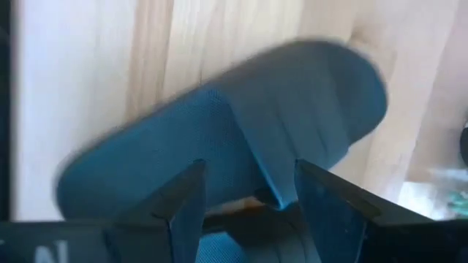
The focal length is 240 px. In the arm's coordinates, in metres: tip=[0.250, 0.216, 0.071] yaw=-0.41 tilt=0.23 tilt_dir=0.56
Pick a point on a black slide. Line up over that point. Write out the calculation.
Black slide: at (220, 131)
Spot straight below the gripper: (238, 144)
Gap right in the picture ≈ -0.013 m
Gap up in the picture ≈ 0.009 m
Picture right, in the arm's axes = (cos(yaw), sin(yaw)) = (cos(-0.41), sin(-0.41)) = (0.917, -0.399)
Picture up, in the arm's axes = (-sin(yaw), cos(yaw)) = (0.399, 0.917)
Move = gap right * picture right + gap up * picture up = -0.013 * (0.917, -0.399) + 0.009 * (0.399, 0.917) = (-0.008, 0.013) m
Goal = tip + move = (0.250, 0.216) + (-0.008, 0.013) = (0.242, 0.229) m
Length of the move = sqrt((-0.008)^2 + 0.013^2) = 0.015 m
Lined up to begin with (within 0.02 m)? 0.015 < 0.02, so yes
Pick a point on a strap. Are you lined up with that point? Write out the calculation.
Strap: at (281, 131)
Spot straight below the gripper: (238, 144)
Gap right in the picture ≈ 0.020 m
Gap up in the picture ≈ 0.013 m
Picture right, in the arm's axes = (cos(yaw), sin(yaw)) = (cos(-0.41), sin(-0.41)) = (0.917, -0.399)
Picture up, in the arm's axes = (-sin(yaw), cos(yaw)) = (0.399, 0.917)
Move = gap right * picture right + gap up * picture up = 0.020 * (0.917, -0.399) + 0.013 * (0.399, 0.917) = (0.024, 0.004) m
Goal = tip + move = (0.250, 0.216) + (0.024, 0.004) = (0.274, 0.220) m
Length of the move = sqrt(0.024^2 + 0.004^2) = 0.024 m
Lined up (within 0.02 m)? 0.024 >= 0.02, so no
